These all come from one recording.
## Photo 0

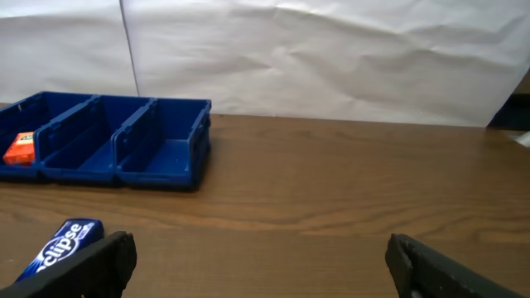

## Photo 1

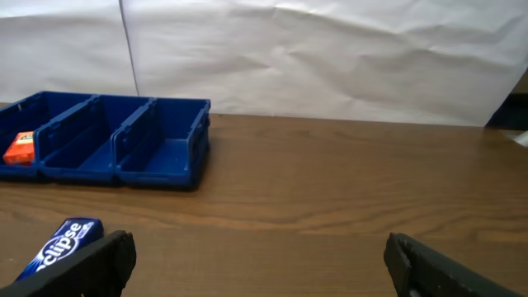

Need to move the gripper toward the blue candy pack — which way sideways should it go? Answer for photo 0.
left
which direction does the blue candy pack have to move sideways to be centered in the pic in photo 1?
right
